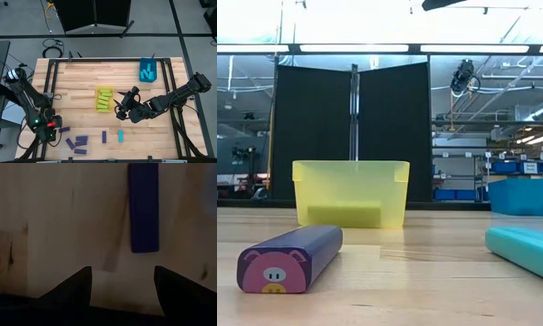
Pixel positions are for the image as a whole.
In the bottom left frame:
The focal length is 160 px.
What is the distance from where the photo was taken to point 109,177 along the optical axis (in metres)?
0.14

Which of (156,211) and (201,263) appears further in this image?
(201,263)

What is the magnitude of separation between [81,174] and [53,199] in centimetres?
3.5

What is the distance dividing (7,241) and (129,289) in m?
0.14

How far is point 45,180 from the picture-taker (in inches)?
5.69

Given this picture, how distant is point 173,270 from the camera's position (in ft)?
0.55

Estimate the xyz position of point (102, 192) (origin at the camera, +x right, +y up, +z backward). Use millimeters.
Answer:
(-6, 48, -147)

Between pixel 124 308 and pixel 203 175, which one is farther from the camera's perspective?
pixel 124 308

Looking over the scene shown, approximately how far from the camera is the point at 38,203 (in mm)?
150

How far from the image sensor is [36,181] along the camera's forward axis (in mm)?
145

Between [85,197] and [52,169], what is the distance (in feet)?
0.13

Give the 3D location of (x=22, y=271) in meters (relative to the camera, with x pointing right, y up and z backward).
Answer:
(-0.092, -0.028, -0.167)

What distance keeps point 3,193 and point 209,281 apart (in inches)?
8.96

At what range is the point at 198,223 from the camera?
0.15 meters

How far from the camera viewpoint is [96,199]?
0.487 feet

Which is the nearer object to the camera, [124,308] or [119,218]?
[119,218]

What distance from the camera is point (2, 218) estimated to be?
153 millimetres

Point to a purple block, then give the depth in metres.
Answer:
[145, 207], 0.139 metres
